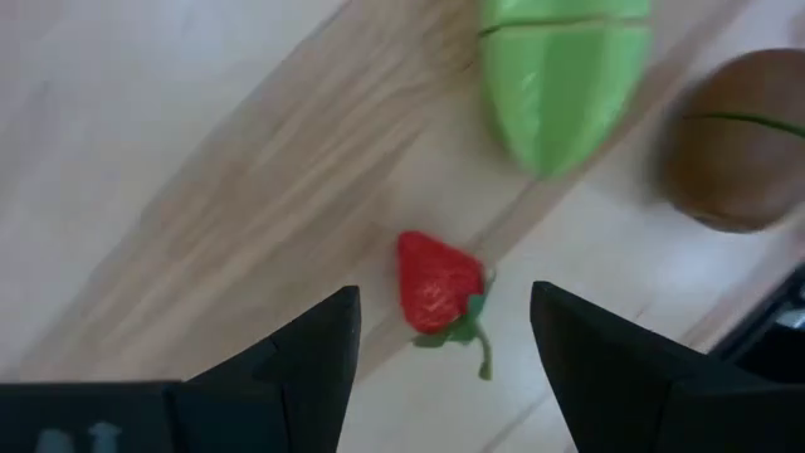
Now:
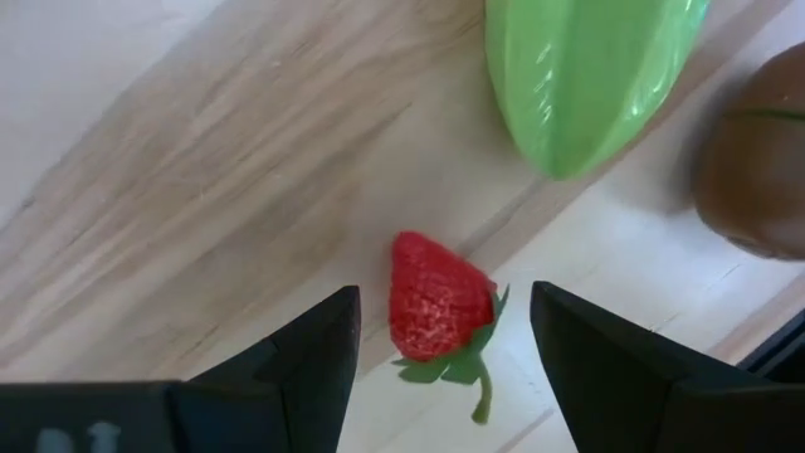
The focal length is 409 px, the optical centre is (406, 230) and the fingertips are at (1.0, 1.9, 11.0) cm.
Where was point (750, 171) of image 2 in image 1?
[703, 162]
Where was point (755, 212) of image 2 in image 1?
[712, 194]
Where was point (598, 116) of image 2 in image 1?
[572, 126]
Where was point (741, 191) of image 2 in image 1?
[698, 179]
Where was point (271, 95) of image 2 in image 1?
[322, 123]
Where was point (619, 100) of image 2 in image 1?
[589, 113]
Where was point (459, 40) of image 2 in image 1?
[463, 74]
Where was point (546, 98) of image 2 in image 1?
[533, 115]
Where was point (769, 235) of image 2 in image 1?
[726, 212]
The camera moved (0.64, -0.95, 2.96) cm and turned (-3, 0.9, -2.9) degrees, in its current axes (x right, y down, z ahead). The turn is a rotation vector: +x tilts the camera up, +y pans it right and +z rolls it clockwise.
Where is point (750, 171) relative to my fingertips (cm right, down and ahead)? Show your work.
Match in image 1: (703, 162)
Lens distortion: small
Without the rotation = (703, 162) rotated by (3, -0.9, 2.9) degrees = (700, 156)
Disparity in x = 700 - 750 = -50 px
Pixels from centre = 700 - 406 = 294 px
Depth = (focal length * move right - pixels from centre * move ahead) / disparity = (409 * 0.64 - 294 * 2.96) / (-50) = (261.76 - 870.24) / (-50) = -608.48 / (-50) = 12.2 cm
Right of the camera = (x - centre x) * depth / focal length = (750 - 406) * 12.2 / 409 = 10.3 cm
Down from the camera = (y - centre y) * depth / focal length = (171 - 230) * 12.2 / 409 = -1.8 cm
Offset = (right, down, depth) - fingertips = (10.3, -1.8, 12.2) - (1.0, 1.9, 11.0) = (9.3, -3.7, 1.2) cm
Between the fingers? no
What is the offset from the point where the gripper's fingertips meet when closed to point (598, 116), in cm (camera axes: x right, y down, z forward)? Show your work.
Match in image 1: (572, 126)
Lens distortion: small
Without the rotation = (572, 126) rotated by (3, -0.9, 2.9) degrees = (572, 112)
Disparity in x = 572 - 598 = -26 px
Pixels from centre = 572 - 406 = 166 px
Depth = (focal length * move right - pixels from centre * move ahead) / disparity = (409 * 0.64 - 166 * 2.96) / (-26) = (261.76 - 491.36) / (-26) = -229.6 / (-26) = 8.8 cm
Right of the camera = (x - centre x) * depth / focal length = (598 - 406) * 8.8 / 409 = 4.1 cm
Down from the camera = (y - centre y) * depth / focal length = (116 - 230) * 8.8 / 409 = -2.5 cm
Offset = (right, down, depth) - fingertips = (4.1, -2.5, 8.8) - (1.0, 1.9, 11.0) = (3.1, -4.4, -2.2) cm
Between the fingers? no
